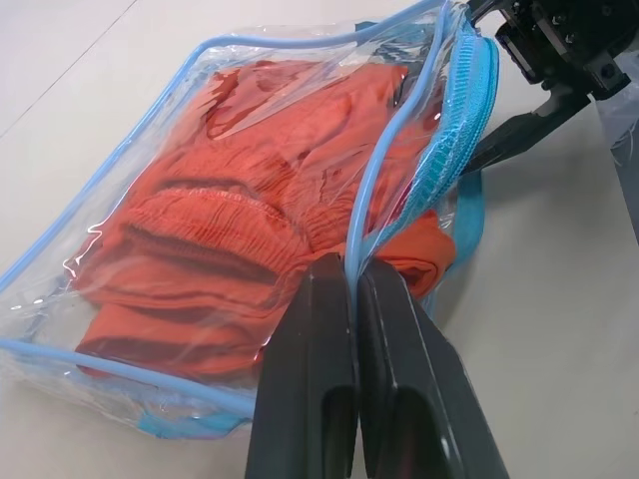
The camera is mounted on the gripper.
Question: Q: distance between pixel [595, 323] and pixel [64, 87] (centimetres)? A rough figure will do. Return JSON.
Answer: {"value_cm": 41}

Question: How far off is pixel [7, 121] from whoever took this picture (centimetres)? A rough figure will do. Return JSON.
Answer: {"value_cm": 31}

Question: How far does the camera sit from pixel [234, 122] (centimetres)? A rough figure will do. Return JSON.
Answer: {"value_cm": 20}

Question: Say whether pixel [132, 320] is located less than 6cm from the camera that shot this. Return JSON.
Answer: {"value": false}

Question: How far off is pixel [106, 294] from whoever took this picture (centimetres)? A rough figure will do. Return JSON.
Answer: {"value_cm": 17}

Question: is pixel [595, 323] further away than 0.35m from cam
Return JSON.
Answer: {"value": false}

